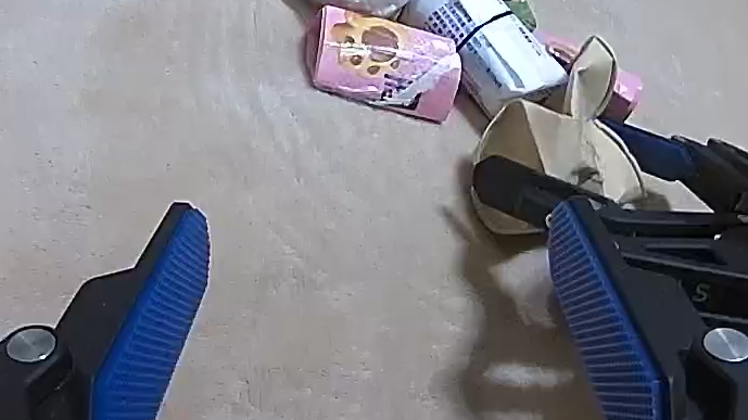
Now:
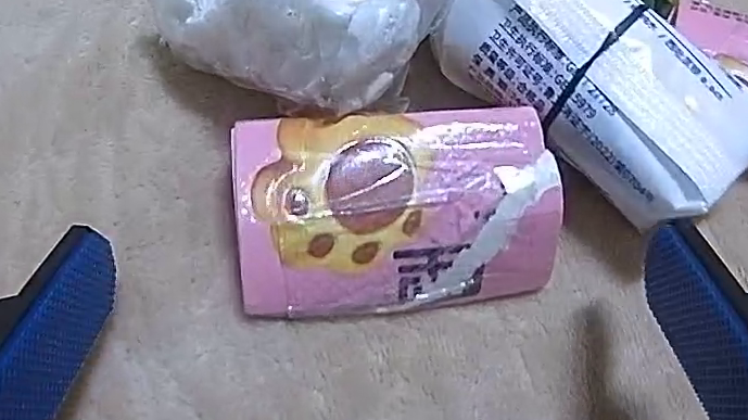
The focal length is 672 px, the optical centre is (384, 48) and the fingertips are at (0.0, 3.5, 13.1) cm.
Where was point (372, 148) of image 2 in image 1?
[383, 30]
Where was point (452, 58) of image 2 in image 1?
[418, 16]
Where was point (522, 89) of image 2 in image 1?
[449, 32]
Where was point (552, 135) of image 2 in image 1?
[460, 52]
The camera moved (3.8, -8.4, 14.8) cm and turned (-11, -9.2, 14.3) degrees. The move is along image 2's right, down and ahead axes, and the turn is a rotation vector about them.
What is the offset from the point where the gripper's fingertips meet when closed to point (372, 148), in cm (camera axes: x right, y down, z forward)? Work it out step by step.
Match in image 1: (383, 30)
Lens distortion: small
Corrected for the turn = (383, 30) rotated by (11, 9.2, -14.3) degrees = (471, -114)
Shift in y = -114 - 148 = -262 px
Pixels from centre = -114 - 48 = -162 px
Depth = (focal length * move down - pixels from centre * move ahead) / shift = (672 * (-8.4) - (-162) * 14.8) / (-262) = (-5644.8 - (-2397.6)) / (-262) = -3247.2 / (-262) = 12.4 cm
Right of the camera = (x - centre x) * depth / focal length = (372 - 384) * 12.4 / 672 = -0.2 cm
Down from the camera = (y - centre y) * depth / focal length = (148 - 48) * 12.4 / 672 = 1.8 cm
Offset = (right, down, depth) - fingertips = (-0.2, 1.8, 12.4) - (0.0, 3.5, 13.1) = (-0.2, -1.7, -0.7) cm
Between the fingers? maybe
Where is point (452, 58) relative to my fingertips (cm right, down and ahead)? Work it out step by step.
Match in image 1: (418, 16)
Lens distortion: small
Corrected for the turn = (418, 16) rotated by (11, 9.2, -14.3) degrees = (504, -139)
Shift in y = -139 - 58 = -197 px
Pixels from centre = -139 - 48 = -187 px
Depth = (focal length * move down - pixels from centre * move ahead) / shift = (672 * (-8.4) - (-187) * 14.8) / (-197) = (-5644.8 - (-2767.6)) / (-197) = -2877.2 / (-197) = 14.6 cm
Right of the camera = (x - centre x) * depth / focal length = (452 - 384) * 14.6 / 672 = 1.5 cm
Down from the camera = (y - centre y) * depth / focal length = (58 - 48) * 14.6 / 672 = 0.2 cm
Offset = (right, down, depth) - fingertips = (1.5, 0.2, 14.6) - (0.0, 3.5, 13.1) = (1.5, -3.3, 1.5) cm
Between the fingers? no
